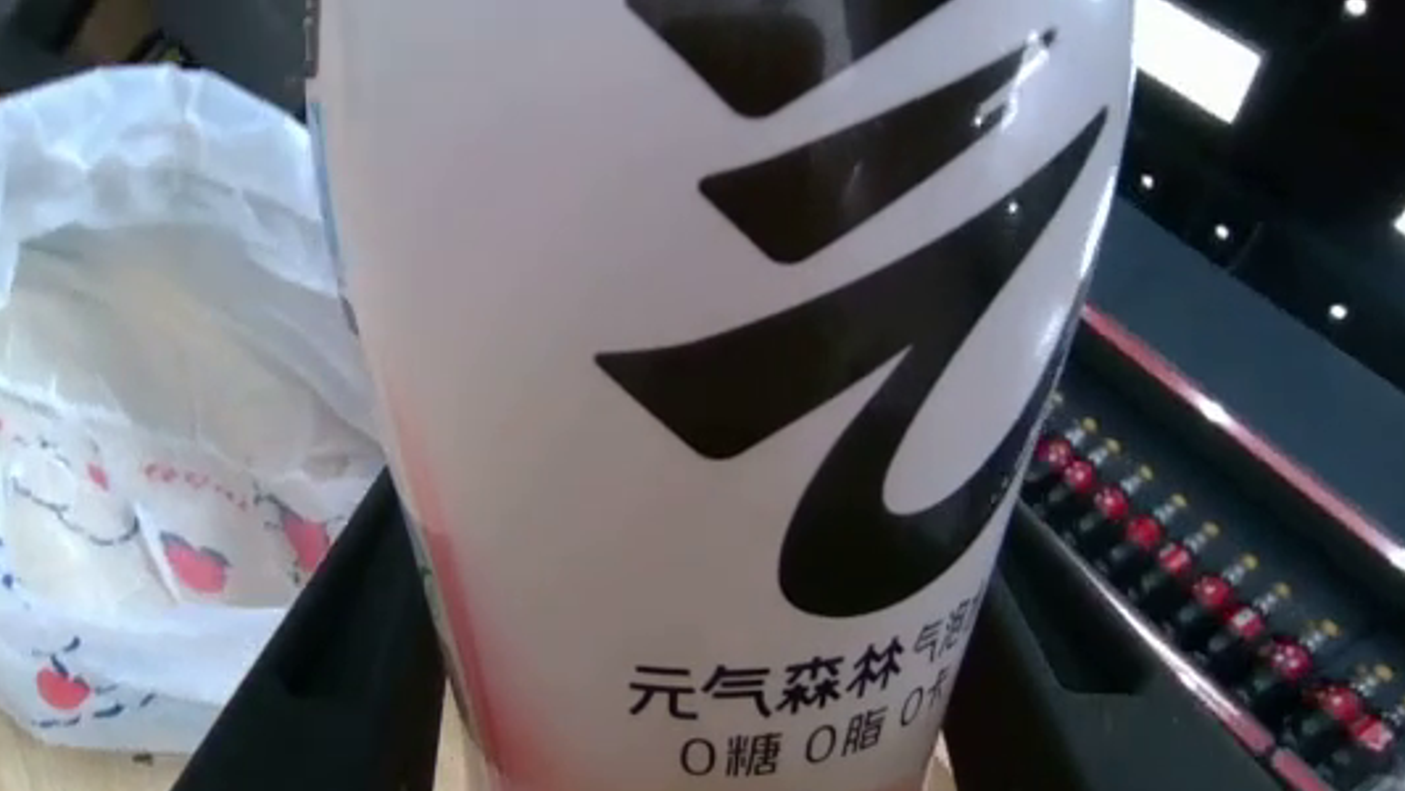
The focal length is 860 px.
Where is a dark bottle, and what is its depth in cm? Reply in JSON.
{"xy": [1269, 692], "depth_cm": 155.3}
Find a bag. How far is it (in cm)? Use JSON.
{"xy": [80, 446], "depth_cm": 36.2}
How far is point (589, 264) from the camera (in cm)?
5.4
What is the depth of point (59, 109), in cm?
33.9
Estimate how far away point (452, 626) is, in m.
0.078
